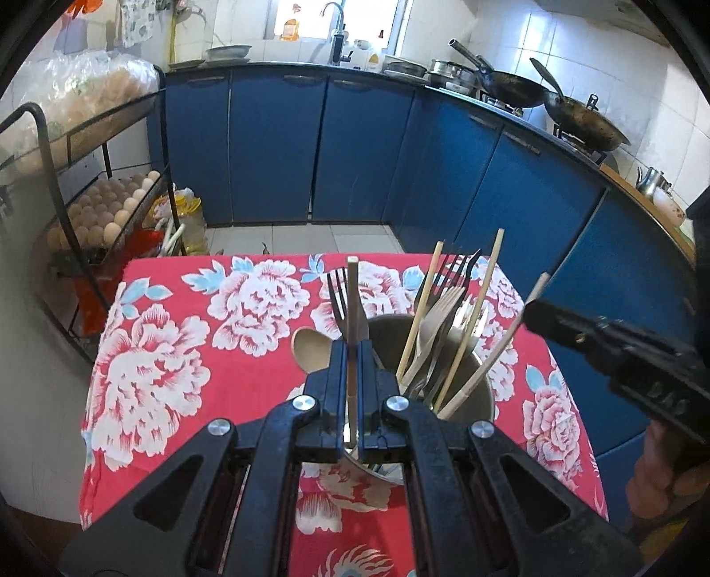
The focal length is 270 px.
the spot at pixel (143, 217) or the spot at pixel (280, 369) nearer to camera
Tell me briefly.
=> The spot at pixel (280, 369), by the look of it.
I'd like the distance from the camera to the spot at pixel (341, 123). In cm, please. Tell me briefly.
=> The camera is 99.6cm from the spot at pixel (341, 123).
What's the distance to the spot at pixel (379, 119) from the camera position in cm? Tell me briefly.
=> Close to 101.3cm.
